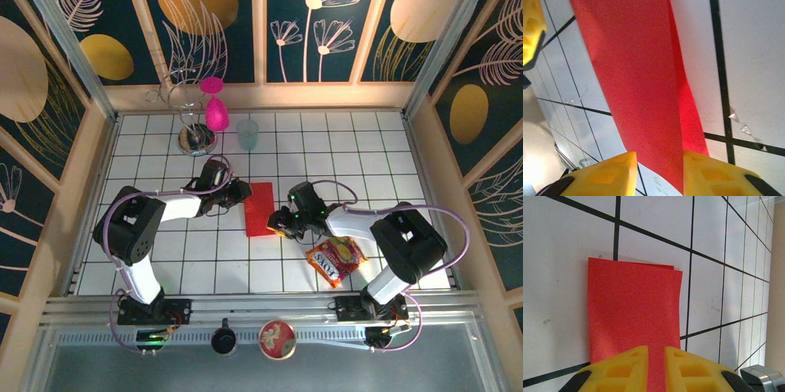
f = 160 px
What movement along the gripper's own three axes takes its tips to the flat paper at pixel (634, 310)? Answer in a sentence. Answer: Using the gripper's own axes, the move from the fingertips to the flat paper at pixel (634, 310) is 1.7 cm left, 0.3 cm up and 4.3 cm forward.
